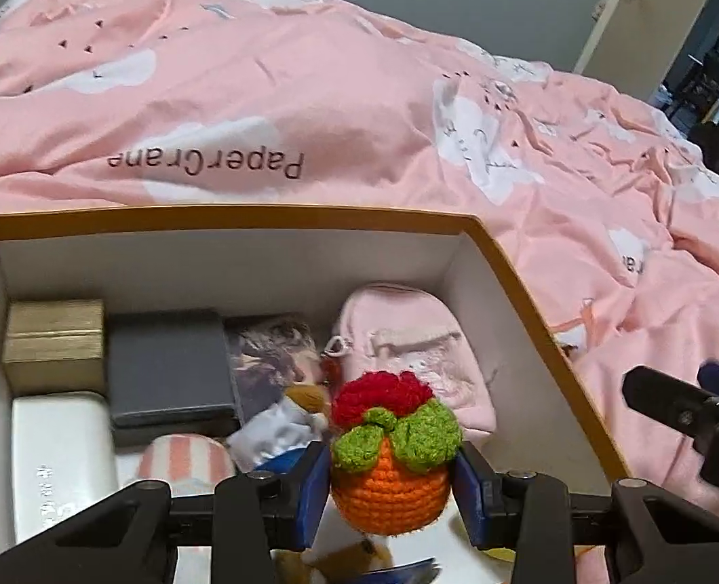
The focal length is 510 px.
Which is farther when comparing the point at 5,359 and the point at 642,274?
the point at 642,274

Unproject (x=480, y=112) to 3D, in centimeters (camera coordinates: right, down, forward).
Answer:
(15.6, -24.0, 62.6)

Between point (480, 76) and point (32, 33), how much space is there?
0.74m

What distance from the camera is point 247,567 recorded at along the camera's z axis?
0.220ft

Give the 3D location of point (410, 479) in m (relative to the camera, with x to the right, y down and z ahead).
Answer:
(0.013, 0.050, 0.129)

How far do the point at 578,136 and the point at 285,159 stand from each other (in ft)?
2.02

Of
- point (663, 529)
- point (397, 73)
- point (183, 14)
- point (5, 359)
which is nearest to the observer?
point (663, 529)

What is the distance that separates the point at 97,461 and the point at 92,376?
46mm

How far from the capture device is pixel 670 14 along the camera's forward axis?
1.66 m

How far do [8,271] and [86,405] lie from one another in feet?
0.28

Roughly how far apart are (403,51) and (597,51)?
5.324 ft

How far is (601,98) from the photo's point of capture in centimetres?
99.7

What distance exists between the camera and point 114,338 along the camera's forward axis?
0.27 m

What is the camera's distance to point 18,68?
44.1cm

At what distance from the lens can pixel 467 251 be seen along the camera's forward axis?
330 millimetres

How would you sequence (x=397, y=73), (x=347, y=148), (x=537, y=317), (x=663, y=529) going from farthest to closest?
1. (x=397, y=73)
2. (x=347, y=148)
3. (x=537, y=317)
4. (x=663, y=529)

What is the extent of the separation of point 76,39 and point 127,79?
0.542 feet

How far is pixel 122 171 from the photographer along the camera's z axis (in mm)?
383

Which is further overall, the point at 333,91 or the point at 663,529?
the point at 333,91

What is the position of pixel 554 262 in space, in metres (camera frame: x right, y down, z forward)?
(0.185, -0.030, 0.458)

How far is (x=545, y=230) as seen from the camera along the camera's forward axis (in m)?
0.52

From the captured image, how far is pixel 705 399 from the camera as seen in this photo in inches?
5.63
